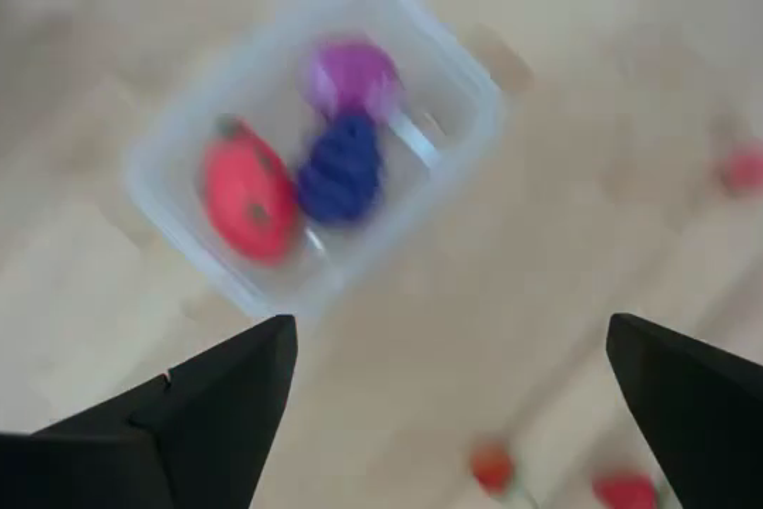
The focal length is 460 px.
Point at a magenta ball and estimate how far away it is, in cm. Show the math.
Position in the image: (352, 77)
Opposite edges: (308, 76), (398, 81)
Size in the image = √((398 − 308)² + (81 − 76)²) = 90 px
Physical size ≈ 4.7 cm
Distance from the camera = focal length × physical size ÷ size in the image = 460 × 4.7 ÷ 90 = 24.0 cm
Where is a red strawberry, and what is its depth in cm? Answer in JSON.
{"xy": [626, 489], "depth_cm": 26.7}
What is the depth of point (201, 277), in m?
0.271
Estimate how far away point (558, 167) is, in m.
0.288
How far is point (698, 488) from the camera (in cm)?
7.9
